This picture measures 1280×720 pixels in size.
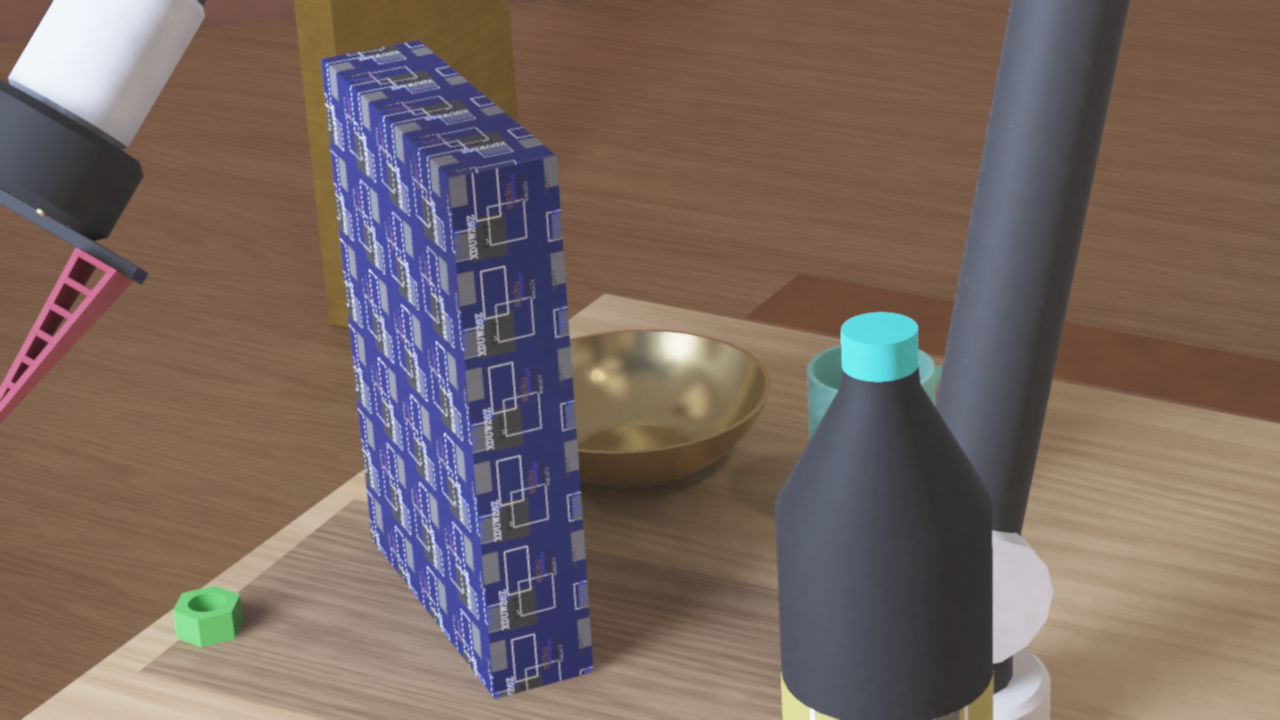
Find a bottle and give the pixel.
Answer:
(884, 550)

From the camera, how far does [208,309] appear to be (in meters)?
3.97

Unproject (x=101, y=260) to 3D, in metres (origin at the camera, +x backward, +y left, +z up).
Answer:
(-1.241, 0.224, 0.041)

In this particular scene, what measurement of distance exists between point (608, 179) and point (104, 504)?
1102mm

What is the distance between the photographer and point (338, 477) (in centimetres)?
350.6

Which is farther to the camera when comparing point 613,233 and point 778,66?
point 778,66

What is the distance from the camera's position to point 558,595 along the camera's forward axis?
59.67 inches

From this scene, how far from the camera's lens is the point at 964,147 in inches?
171.12

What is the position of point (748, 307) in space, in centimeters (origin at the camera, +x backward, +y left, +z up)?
(-387.9, -14.1, 6.8)

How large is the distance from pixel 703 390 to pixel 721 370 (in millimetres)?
17

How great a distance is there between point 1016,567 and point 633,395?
1.492 ft

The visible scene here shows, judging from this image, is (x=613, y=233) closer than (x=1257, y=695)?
No

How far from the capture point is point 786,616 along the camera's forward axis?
1212 millimetres

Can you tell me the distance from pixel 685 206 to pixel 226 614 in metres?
2.65

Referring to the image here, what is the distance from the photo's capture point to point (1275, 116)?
14.405 feet

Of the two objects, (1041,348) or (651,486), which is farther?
(651,486)

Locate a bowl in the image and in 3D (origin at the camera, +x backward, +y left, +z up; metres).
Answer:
(660, 404), at (-1.804, -0.012, -0.027)

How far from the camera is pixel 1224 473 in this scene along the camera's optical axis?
5.597 ft

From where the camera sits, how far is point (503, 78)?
13.287 feet
